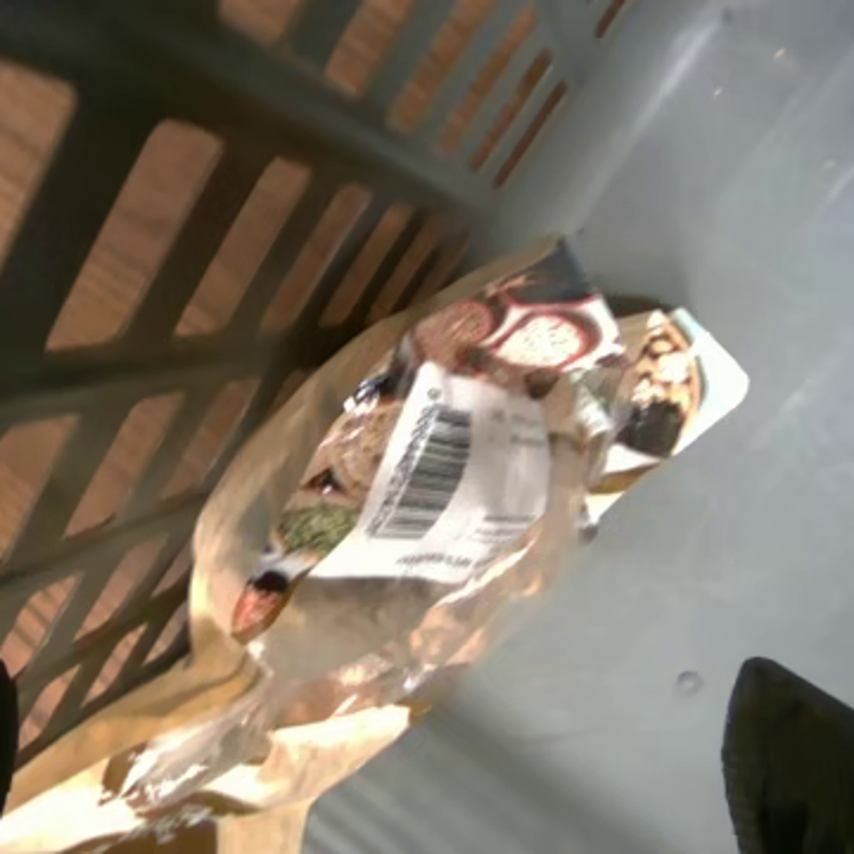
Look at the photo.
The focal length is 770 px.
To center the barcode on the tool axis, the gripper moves 14 millimeters right and 11 millimeters up.
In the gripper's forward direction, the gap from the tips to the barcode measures 40 millimeters.
